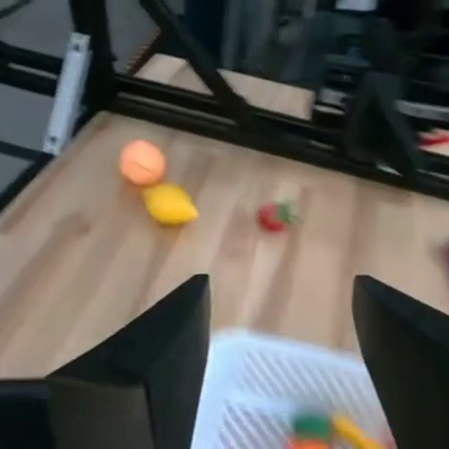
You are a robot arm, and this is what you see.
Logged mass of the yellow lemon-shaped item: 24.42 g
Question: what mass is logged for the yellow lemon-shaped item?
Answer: 24.42 g

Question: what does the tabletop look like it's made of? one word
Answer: Wood

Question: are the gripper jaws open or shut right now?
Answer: Open, with a gap between them

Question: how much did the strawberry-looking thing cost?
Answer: Can't tell its price from a photo.

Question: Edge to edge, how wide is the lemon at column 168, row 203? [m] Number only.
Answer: 0.047

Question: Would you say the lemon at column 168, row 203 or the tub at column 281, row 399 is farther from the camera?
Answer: lemon

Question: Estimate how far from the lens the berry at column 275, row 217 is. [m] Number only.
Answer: 0.456

